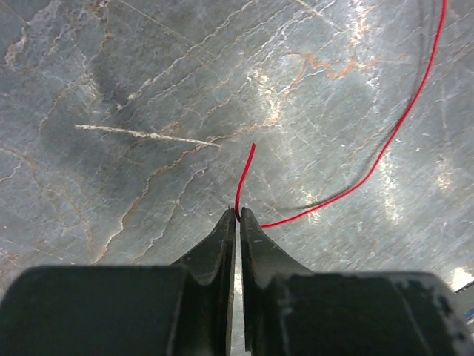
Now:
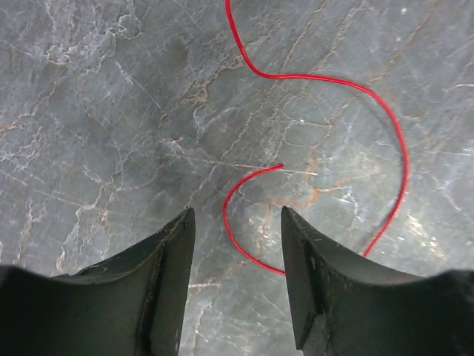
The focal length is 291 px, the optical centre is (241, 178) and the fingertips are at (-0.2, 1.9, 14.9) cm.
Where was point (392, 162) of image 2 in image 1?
[421, 58]
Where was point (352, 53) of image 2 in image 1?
out of view
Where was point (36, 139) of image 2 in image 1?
out of view
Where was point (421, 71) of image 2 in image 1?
out of view
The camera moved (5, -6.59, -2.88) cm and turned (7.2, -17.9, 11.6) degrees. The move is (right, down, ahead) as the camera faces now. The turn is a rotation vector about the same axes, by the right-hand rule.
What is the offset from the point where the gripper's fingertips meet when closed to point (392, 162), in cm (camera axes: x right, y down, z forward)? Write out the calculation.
Match in image 1: (421, 58)
Lens distortion: small
Without the rotation = (421, 58) rotated by (-7.2, 17.9, -11.6) degrees = (530, 22)
Disparity in y = 22 - 162 = -140 px
Pixels from centre = 22 - 178 = -156 px
Depth = (focal length * move down - pixels from centre * move ahead) / disparity = (291 * (-6.59) - (-156) * (-2.88)) / (-140) = (-1917.69 - 449.28) / (-140) = -2366.97 / (-140) = 16.9 cm
Right of the camera = (x - centre x) * depth / focal length = (392 - 241) * 16.9 / 291 = 8.8 cm
Down from the camera = (y - centre y) * depth / focal length = (162 - 178) * 16.9 / 291 = -0.9 cm
From the fingertips = (right, down, depth) - fingertips = (8.8, -0.9, 16.9) - (-0.2, 1.9, 14.9) = (9.0, -2.8, 2.0) cm
Is that point where the fingertips would close? no
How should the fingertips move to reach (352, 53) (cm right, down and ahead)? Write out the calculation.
Match in image 1: out of view, so can't triangulate
Estimated depth ≈ 14.5 cm
Right of the camera = (x - centre x) * depth / focal length = (352 - 241) * 14.5 / 291 = 5.5 cm
Down from the camera = (y - centre y) * depth / focal length = (53 - 178) * 14.5 / 291 = -6.2 cm
From the fingertips = (right, down, depth) - fingertips = (5.5, -6.2, 14.5) - (-0.2, 1.9, 14.9) = (5.7, -8.1, -0.4) cm
Is that point where the fingertips would close? no
